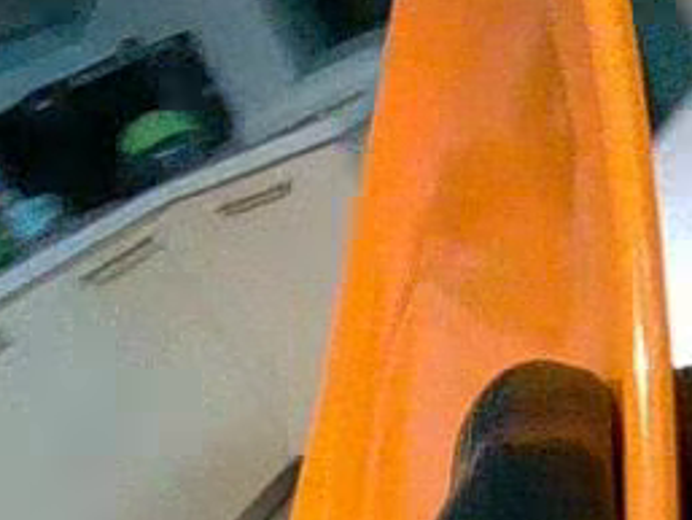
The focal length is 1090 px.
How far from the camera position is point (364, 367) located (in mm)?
251

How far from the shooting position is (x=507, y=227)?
0.571ft

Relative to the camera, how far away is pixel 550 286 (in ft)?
0.51

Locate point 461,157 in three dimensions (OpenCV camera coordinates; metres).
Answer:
(0.021, -0.018, 0.195)

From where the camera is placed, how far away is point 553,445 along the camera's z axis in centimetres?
7.3

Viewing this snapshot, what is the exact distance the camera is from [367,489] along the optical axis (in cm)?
24.7

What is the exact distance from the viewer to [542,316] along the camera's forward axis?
15.5 centimetres

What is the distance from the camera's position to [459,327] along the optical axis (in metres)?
0.20

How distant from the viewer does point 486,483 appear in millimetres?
70

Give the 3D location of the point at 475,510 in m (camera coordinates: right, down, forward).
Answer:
(0.008, 0.016, 0.068)

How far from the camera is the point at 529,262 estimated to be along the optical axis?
16.4 centimetres

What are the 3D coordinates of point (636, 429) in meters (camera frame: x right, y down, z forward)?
(0.020, 0.012, 0.072)
